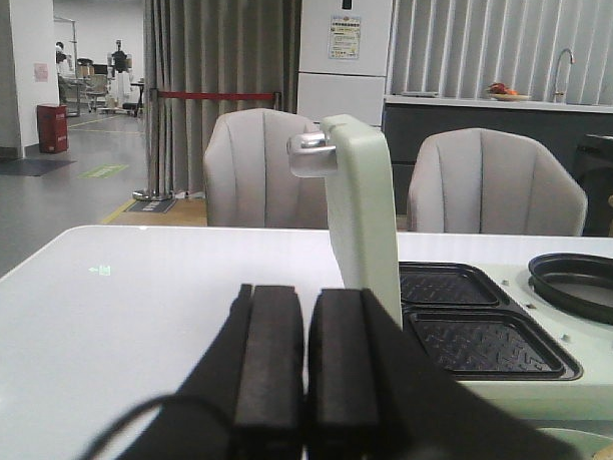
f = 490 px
depth to the spot at x=331, y=27 - 303.3cm
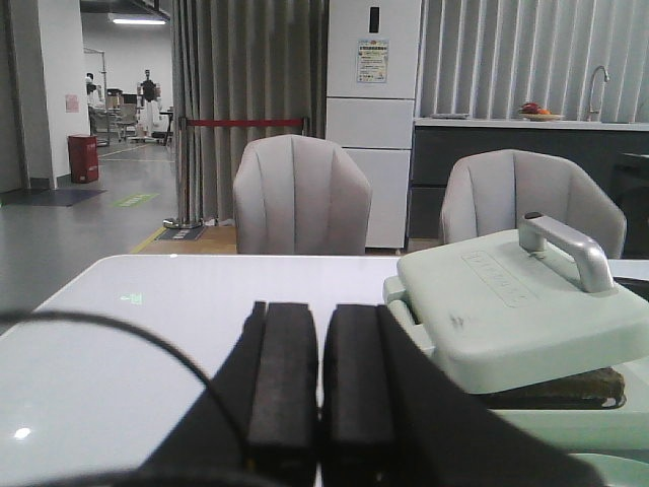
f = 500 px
depth to the spot at x=191, y=343 - 58.1cm
